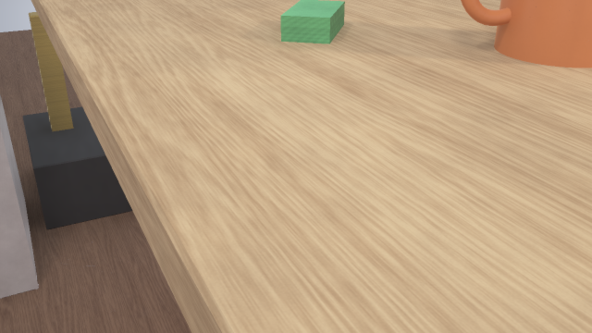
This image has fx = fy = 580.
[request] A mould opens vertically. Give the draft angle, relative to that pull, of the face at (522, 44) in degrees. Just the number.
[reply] 0
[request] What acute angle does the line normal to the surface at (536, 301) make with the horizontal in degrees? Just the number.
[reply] 90
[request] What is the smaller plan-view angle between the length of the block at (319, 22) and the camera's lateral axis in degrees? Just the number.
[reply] 77
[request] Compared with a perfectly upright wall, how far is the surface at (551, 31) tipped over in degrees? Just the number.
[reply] 0
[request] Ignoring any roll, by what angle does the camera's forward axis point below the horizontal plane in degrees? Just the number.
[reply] 26
